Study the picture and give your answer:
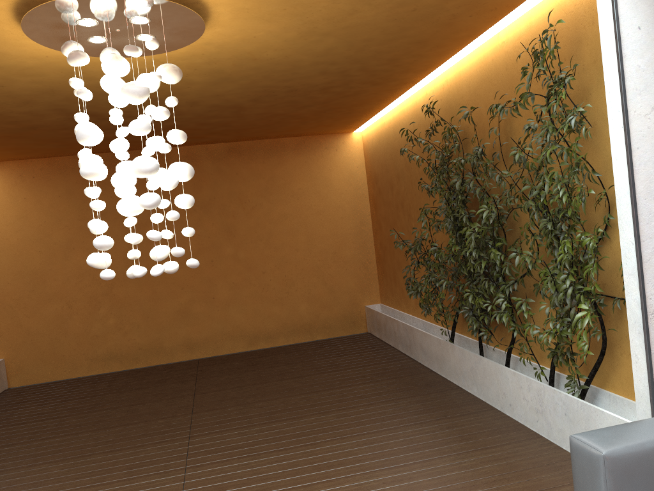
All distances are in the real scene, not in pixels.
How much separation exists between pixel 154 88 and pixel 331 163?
196 inches

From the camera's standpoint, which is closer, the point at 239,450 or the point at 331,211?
the point at 239,450

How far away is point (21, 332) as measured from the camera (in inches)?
298

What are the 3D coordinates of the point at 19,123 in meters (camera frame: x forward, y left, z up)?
(5.55, 3.01, 1.19)

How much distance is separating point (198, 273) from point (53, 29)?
512 centimetres

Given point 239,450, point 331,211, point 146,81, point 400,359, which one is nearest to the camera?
point 146,81

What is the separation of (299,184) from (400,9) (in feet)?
15.5

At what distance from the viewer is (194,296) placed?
802 centimetres

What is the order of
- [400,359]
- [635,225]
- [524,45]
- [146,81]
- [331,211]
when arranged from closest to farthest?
1. [635,225]
2. [146,81]
3. [524,45]
4. [400,359]
5. [331,211]

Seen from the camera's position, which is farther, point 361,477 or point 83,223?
point 83,223

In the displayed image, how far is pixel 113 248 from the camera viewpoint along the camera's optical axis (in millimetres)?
7800

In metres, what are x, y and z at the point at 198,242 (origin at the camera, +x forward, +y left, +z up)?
(8.02, 1.82, 0.04)

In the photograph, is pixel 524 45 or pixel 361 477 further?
pixel 524 45

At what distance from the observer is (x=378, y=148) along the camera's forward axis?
25.5 feet

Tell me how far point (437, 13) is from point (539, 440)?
301 cm

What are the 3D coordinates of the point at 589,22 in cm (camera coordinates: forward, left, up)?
(340, -157, 134)

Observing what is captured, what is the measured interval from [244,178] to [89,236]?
2.27 meters

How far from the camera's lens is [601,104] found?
11.1 ft

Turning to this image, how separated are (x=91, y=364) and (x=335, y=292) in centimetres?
355

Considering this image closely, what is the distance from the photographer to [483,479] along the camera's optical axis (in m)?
3.46

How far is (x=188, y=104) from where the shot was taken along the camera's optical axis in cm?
557

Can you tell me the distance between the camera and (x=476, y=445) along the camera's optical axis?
13.0 ft

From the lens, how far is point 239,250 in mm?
8138
